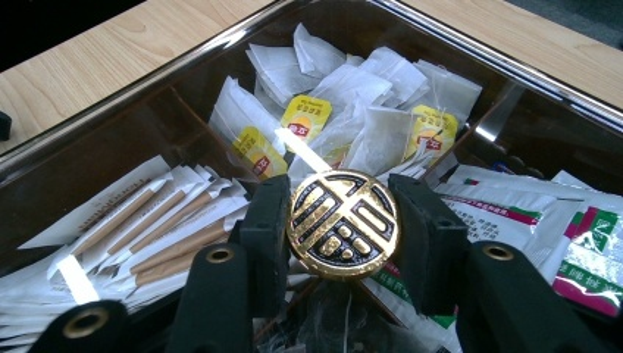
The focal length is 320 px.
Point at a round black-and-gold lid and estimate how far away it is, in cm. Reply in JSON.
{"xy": [343, 224], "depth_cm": 8.8}
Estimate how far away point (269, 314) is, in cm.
7.4
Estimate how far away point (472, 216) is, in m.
0.146
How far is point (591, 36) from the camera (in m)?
1.189
